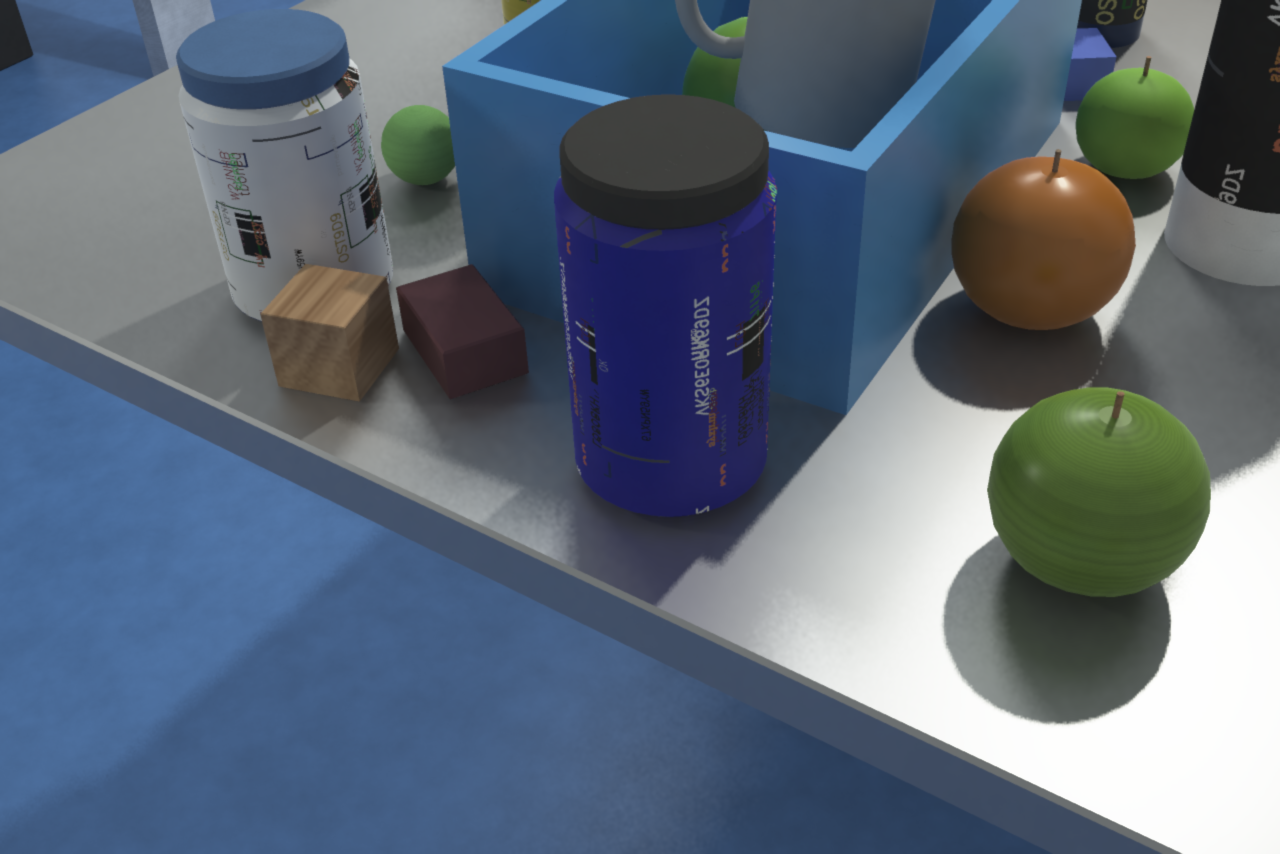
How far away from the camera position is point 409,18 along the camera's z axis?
36.94 inches

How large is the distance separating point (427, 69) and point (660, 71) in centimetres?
19.0

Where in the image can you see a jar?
(667, 300)

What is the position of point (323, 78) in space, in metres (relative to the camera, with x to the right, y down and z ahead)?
(-0.136, -0.150, 0.596)

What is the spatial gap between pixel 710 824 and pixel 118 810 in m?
0.606

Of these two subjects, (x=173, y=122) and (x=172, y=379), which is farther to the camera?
(x=173, y=122)

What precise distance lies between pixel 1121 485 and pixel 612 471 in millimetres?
189

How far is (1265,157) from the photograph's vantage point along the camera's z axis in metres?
0.627

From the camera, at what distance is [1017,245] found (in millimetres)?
600

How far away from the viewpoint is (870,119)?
635 mm

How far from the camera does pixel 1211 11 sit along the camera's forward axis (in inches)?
35.69

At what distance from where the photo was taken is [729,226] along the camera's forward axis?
47.4 cm

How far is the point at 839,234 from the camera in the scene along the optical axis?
549 mm

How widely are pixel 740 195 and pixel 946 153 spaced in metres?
0.180

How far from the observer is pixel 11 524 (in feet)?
5.759

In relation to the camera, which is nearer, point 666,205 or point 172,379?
point 666,205

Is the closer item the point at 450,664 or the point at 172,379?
the point at 172,379

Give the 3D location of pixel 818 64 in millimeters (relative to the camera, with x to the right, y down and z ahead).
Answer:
(80, -162, 619)
